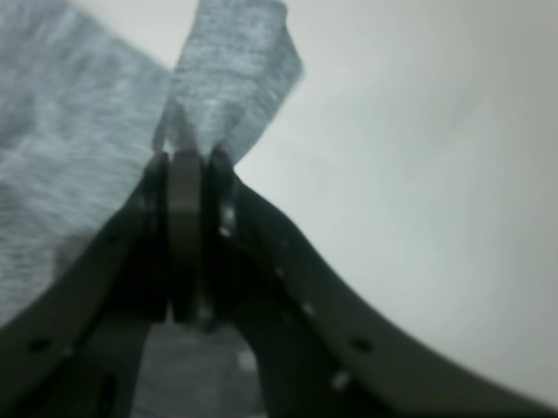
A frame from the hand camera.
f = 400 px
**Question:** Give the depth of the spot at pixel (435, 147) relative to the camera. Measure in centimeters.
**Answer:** 19.0 cm.

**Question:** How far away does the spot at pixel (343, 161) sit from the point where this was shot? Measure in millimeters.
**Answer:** 177 mm.

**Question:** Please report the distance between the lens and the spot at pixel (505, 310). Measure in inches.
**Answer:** 7.8 in.

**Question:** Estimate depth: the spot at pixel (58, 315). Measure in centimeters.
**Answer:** 6.0 cm.

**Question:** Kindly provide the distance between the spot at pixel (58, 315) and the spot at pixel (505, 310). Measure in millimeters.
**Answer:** 197 mm.

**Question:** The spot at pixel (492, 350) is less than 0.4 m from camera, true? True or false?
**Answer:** True.

